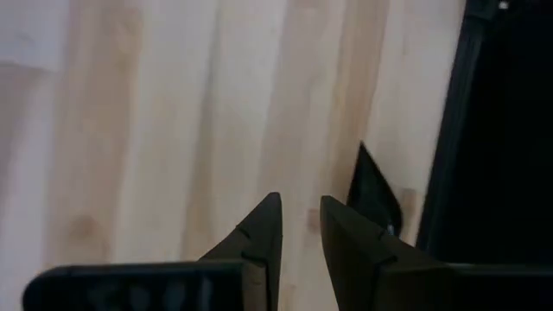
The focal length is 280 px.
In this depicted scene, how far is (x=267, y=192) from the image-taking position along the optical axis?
0.22 meters

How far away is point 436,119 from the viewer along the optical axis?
0.26 metres

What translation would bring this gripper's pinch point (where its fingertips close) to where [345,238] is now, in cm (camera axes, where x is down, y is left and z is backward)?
(0.3, -0.8, 3.3)

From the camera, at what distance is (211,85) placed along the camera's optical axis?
0.21 meters

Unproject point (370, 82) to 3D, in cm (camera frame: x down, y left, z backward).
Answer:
(-6.5, -7.9, -24.0)

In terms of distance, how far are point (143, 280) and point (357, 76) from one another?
0.23m

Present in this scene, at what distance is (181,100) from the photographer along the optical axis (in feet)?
0.66

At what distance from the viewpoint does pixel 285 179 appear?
0.23 meters

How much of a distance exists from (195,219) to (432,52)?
251 mm

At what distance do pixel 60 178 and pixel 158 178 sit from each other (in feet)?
0.20

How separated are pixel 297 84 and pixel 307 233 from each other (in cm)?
12.3

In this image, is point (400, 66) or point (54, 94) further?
point (400, 66)

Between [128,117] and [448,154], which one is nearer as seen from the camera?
[128,117]

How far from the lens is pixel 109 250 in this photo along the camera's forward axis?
196mm

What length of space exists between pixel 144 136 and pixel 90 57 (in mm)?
62

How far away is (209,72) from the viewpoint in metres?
0.21

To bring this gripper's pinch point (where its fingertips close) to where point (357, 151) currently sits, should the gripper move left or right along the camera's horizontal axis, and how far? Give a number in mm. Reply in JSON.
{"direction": "right", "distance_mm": 57}

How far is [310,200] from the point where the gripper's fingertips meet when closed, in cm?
12.6

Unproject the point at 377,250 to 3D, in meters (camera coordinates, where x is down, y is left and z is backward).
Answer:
(0.021, -0.023, -0.065)

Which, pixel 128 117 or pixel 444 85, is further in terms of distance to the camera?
pixel 444 85

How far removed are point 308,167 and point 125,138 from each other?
5.44 inches

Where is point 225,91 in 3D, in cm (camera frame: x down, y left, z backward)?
(-5.1, 4.0, -21.0)

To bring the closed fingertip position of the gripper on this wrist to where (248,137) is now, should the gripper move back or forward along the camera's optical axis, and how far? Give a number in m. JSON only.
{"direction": "forward", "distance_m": 0.107}

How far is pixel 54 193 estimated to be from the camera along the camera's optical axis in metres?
0.19

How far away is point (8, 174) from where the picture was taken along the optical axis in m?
0.18
